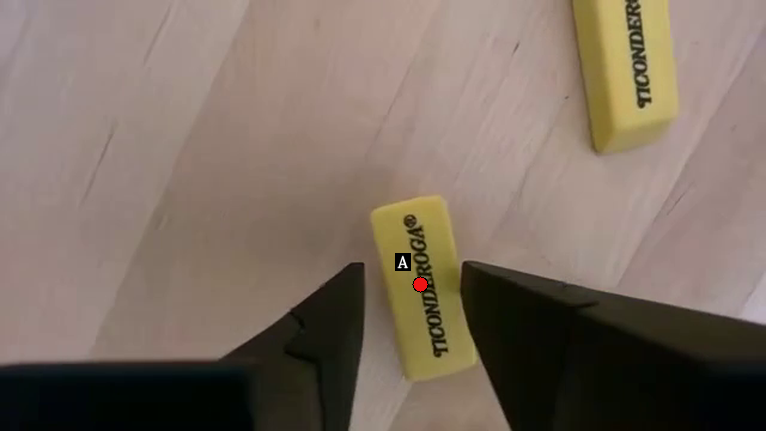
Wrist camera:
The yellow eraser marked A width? about 2 cm
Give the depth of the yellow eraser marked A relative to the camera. about 11 cm
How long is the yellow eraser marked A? about 5 cm
